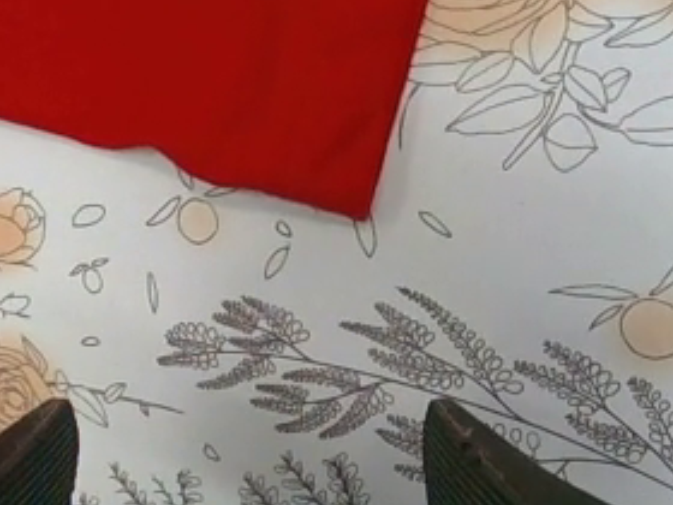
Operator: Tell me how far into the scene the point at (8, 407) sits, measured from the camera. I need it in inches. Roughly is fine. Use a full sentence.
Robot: Relative to the camera, the point at (8, 407) sits at a depth of 8 in.
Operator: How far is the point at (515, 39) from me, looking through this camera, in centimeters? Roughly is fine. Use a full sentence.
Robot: In camera coordinates, the point at (515, 39) has a depth of 17 cm.
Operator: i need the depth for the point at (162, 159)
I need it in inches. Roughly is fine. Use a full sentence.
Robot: The estimated depth of the point at (162, 159) from the camera is 8 in.
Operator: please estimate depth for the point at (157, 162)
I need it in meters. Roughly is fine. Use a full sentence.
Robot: The distance from the camera to the point at (157, 162) is 0.19 m.
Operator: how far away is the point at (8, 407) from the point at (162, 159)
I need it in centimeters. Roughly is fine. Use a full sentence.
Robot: A string stretched from the point at (162, 159) to the point at (8, 407) would measure 7 cm.
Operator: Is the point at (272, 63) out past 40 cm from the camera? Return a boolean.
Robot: False
